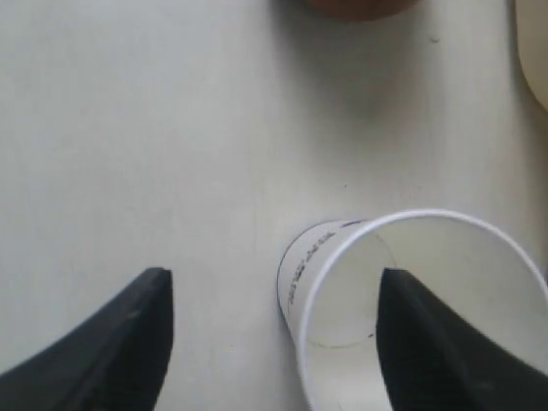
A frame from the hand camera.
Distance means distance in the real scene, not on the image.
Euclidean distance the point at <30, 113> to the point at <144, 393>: 13 cm.
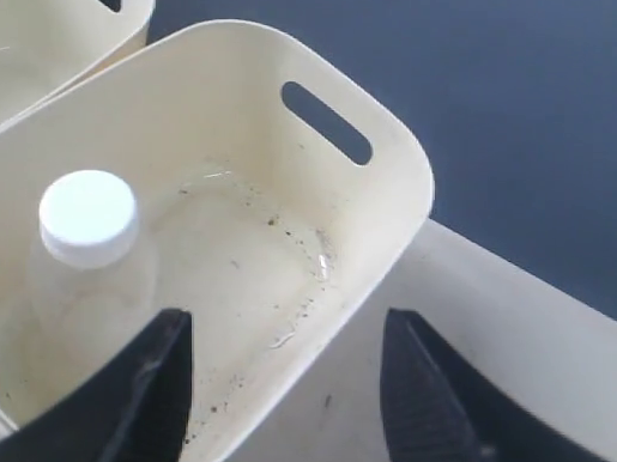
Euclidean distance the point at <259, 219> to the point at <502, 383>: 21 cm.
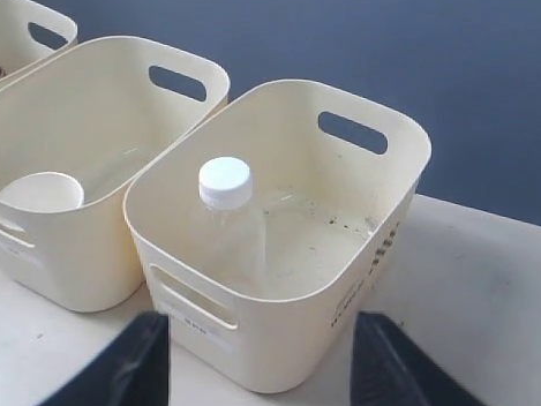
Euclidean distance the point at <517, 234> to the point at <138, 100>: 44 cm.
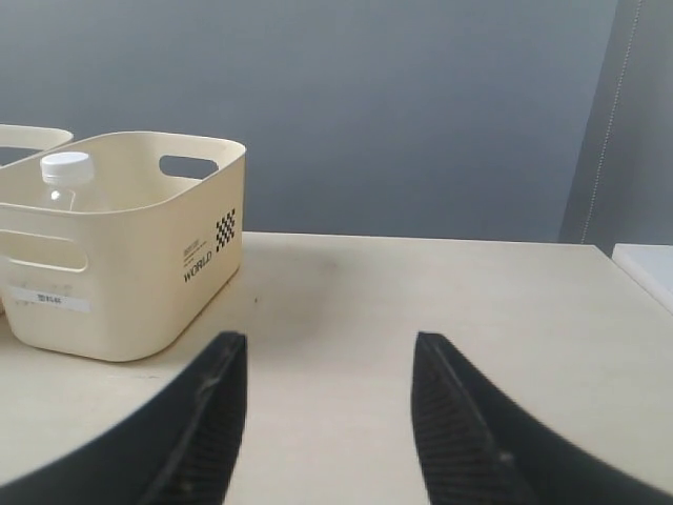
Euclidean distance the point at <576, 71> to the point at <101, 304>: 82 cm.
